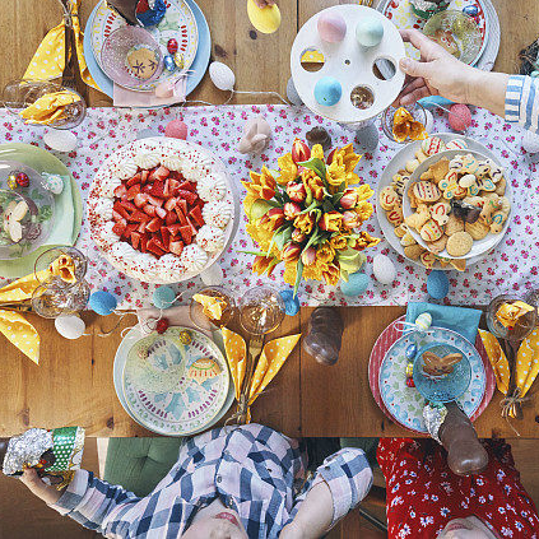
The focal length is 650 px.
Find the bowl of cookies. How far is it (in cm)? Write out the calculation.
Position in the image: (456, 204)
Edges: (444, 258), (470, 150)
Size in pixels = √((470 − 444)² + (258 − 150)²) = 111 px
True size ≈ 20.9 cm
Depth = focal length × true size / size in pixels = 650 × 20.9 / 111 = 122.4 cm
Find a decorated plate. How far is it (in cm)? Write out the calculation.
Position in the image: (410, 396)
Edges: (370, 371), (493, 379)
Size in pixels = √((493 − 370)² + (379 − 371)²) = 123 px
True size ≈ 26.6 cm
Depth = focal length × true size / size in pixels = 650 × 26.6 / 123 = 140.6 cm
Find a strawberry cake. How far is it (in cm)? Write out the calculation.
Position in the image: (161, 209)
Edges: (87, 208), (235, 212)
Size in pixels = √((235 − 87)² + (212 − 208)²) = 148 px
True size ≈ 28.3 cm
Depth = focal length × true size / size in pixels = 650 × 28.3 / 148 = 124.3 cm
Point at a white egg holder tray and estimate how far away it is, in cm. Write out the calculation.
Position in the image: (348, 65)
Edges: (292, 78), (404, 52)
Size in pixels = √((404 − 292)² + (78 − 52)²) = 115 px
True size ≈ 22.3 cm
Depth = focal length × true size / size in pixels = 650 × 22.3 / 115 = 126.0 cm
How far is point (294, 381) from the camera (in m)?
1.449
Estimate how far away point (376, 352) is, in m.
1.415
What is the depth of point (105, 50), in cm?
141.8
